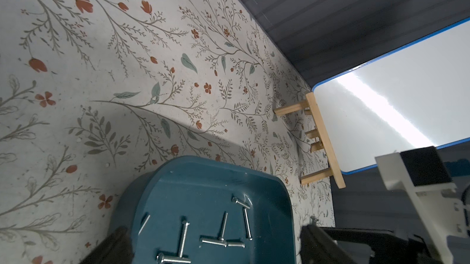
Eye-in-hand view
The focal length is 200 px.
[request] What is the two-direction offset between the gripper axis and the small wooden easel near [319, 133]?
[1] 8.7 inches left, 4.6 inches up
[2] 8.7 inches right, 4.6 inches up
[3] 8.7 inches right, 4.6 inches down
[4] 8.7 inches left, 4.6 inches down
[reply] 3
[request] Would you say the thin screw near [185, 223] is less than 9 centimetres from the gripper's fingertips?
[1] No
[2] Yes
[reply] 1
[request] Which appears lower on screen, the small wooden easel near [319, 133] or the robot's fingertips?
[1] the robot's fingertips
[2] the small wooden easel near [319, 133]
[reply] 1
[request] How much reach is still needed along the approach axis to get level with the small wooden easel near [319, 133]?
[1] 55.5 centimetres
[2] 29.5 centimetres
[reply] 2
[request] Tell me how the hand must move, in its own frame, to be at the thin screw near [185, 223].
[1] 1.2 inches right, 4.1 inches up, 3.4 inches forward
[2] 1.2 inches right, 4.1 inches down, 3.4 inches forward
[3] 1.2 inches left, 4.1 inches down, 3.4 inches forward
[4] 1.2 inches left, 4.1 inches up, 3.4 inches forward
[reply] 3
